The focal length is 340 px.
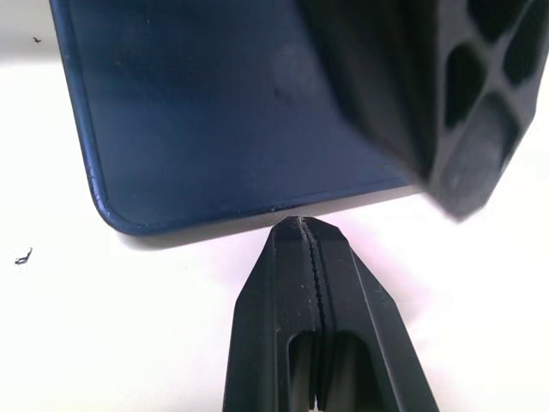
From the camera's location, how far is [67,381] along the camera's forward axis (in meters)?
0.10

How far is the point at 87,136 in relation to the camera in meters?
0.11

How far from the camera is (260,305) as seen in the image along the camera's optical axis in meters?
0.06

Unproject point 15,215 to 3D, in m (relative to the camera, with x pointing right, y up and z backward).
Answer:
(-0.090, -0.004, -0.118)

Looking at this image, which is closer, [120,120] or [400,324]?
[400,324]

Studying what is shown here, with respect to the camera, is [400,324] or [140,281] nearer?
[400,324]

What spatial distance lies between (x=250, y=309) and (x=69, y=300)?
0.08 m

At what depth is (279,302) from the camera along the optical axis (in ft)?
0.20

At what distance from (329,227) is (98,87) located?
0.309 ft

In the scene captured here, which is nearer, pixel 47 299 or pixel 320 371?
pixel 320 371

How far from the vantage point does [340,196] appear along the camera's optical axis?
0.444ft

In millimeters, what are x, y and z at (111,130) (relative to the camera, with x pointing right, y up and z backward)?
(-53, 25, -113)

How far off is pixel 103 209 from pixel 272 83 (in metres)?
0.08

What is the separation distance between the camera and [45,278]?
0.11 metres

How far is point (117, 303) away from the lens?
0.379 feet

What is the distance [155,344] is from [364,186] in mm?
96

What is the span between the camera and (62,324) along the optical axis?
10.8cm

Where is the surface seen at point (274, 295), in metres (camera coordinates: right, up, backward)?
(0.001, -0.017, -0.062)

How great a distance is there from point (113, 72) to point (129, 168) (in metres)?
0.04

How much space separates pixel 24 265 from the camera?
0.11 meters

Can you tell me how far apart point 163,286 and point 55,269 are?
0.120ft
